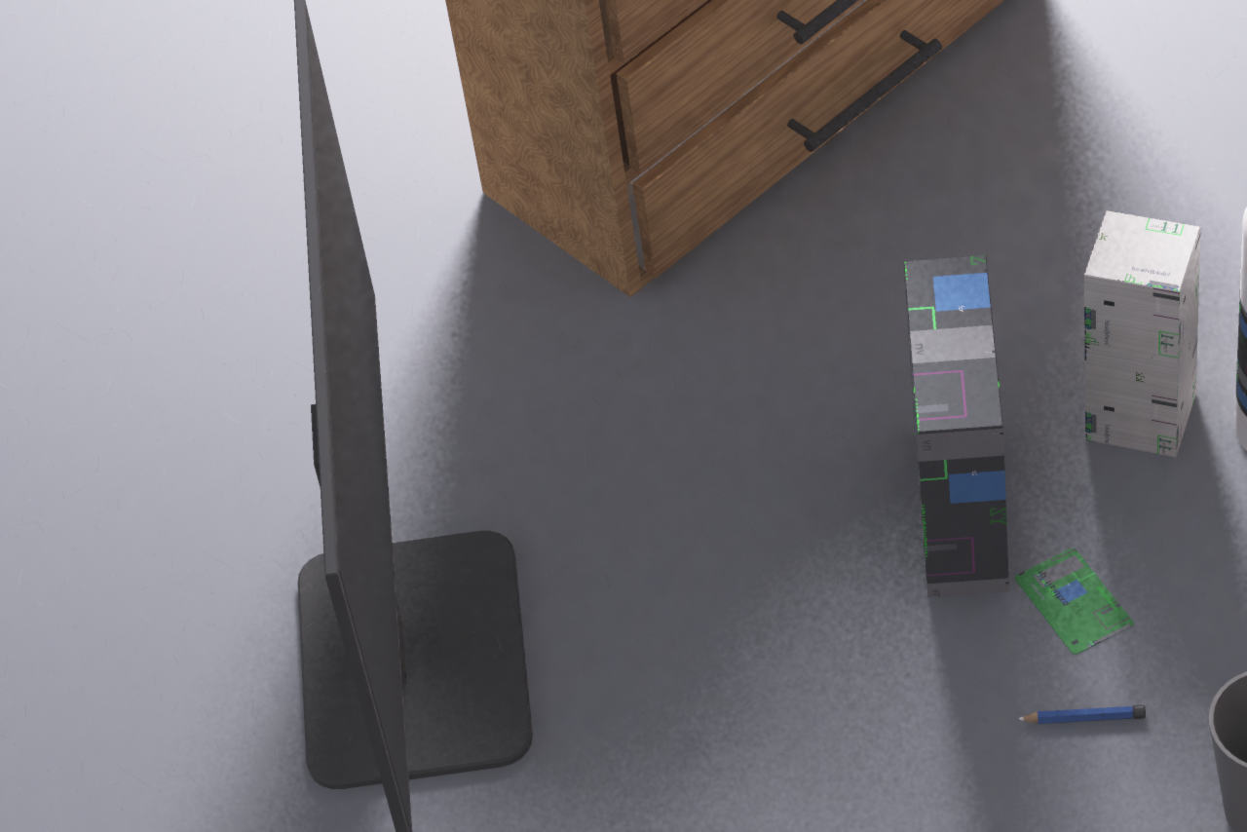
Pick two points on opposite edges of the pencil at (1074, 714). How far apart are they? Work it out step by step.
Actual size: about 9.1 cm
Endpoints: (1020, 717), (1144, 711)
Apparent size = sqrt((1144 - 1020)^2 + (717 - 711)^2) = 124 px
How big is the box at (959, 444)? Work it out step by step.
Actual size: about 25.6 cm
Endpoints: (945, 258), (971, 593)
Apparent size = sqrt((971 - 945)^2 + (593 - 258)^2) = 336 px
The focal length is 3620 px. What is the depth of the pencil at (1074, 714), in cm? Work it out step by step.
Depth = focal length * actual size / apparent size = 3620 * 9.1 / 124 = 265.7 cm
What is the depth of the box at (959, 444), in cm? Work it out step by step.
Depth = focal length * actual size / apparent size = 3620 * 25.6 / 336 = 275.8 cm
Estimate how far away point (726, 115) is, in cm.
292.4
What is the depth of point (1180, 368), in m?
2.737
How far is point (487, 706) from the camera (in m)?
2.714
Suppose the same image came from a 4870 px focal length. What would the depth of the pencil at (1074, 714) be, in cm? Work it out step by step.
Depth = focal length * actual size / apparent size = 4870 * 9.1 / 124 = 357.4 cm
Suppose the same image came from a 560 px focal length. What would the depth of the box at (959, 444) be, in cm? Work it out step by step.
Depth = focal length * actual size / apparent size = 560 * 25.6 / 336 = 42.7 cm
